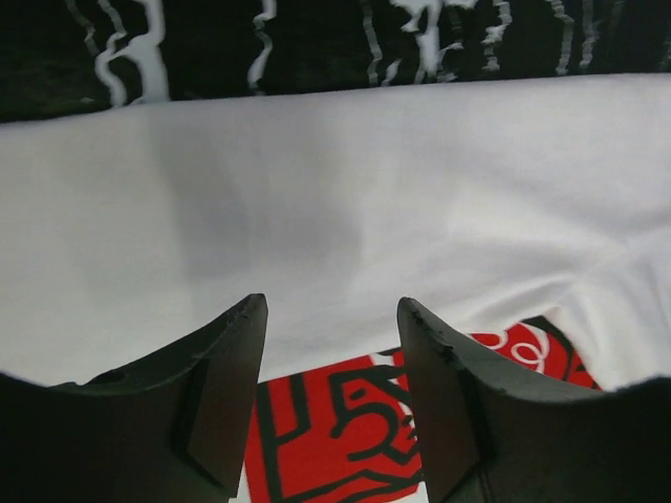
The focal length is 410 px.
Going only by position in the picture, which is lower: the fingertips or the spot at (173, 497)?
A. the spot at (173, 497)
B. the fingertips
A
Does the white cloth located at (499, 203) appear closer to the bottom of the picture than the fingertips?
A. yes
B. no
B
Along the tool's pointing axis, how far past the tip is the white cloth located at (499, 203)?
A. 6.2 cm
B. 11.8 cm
A
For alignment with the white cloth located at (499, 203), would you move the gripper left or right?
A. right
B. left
A
